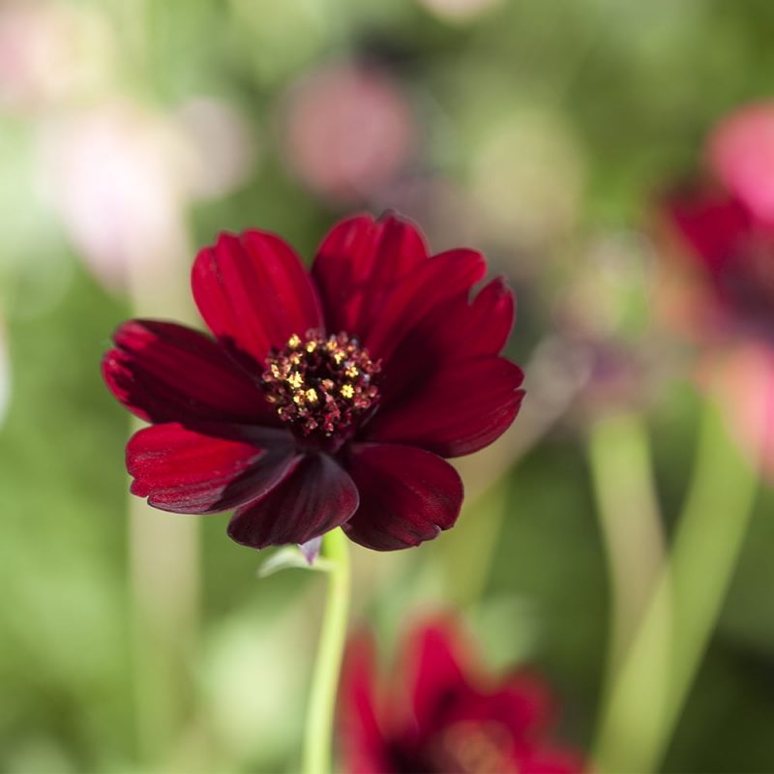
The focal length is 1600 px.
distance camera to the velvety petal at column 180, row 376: 6.1 inches.
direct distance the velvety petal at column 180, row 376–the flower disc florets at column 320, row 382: 0.5 inches.
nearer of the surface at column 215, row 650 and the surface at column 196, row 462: The surface at column 196, row 462.
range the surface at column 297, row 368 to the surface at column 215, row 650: 3.1 inches.
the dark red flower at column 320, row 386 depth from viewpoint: 6.2 inches.
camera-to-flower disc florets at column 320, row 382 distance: 6.2 inches.
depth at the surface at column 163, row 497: 5.6 inches.
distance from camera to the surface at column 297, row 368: 6.3 inches.
